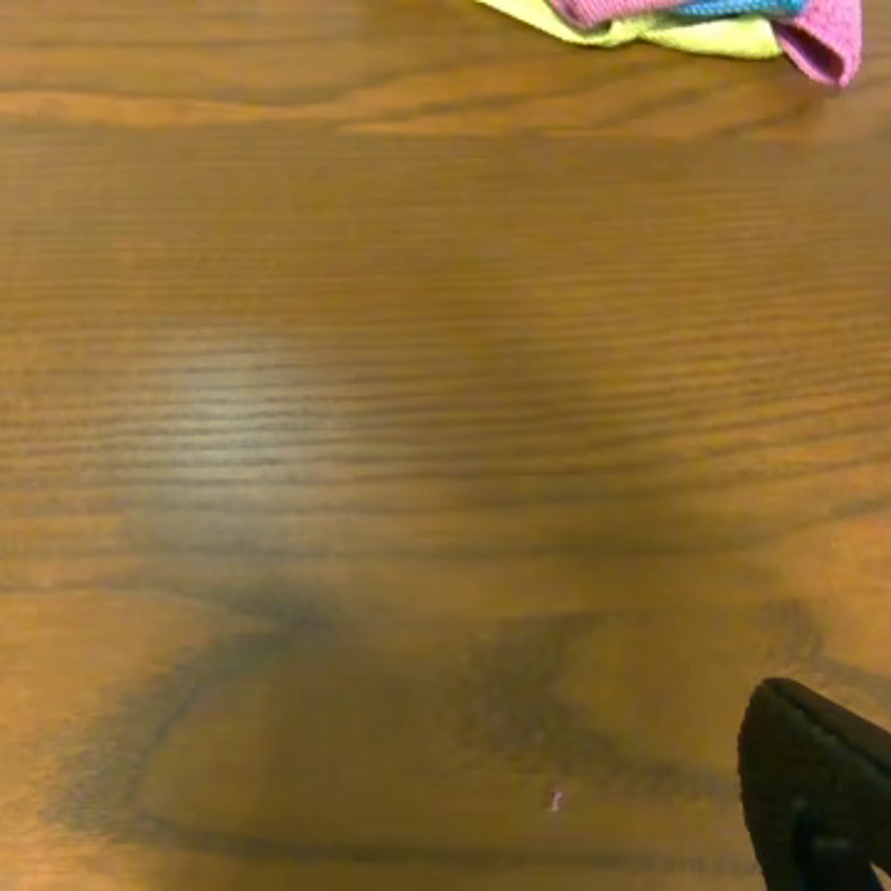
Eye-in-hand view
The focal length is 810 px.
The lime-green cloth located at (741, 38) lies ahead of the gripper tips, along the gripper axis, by 28.8 cm.
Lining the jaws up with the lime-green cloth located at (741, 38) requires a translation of 15.6 cm right and 8.6 cm up.
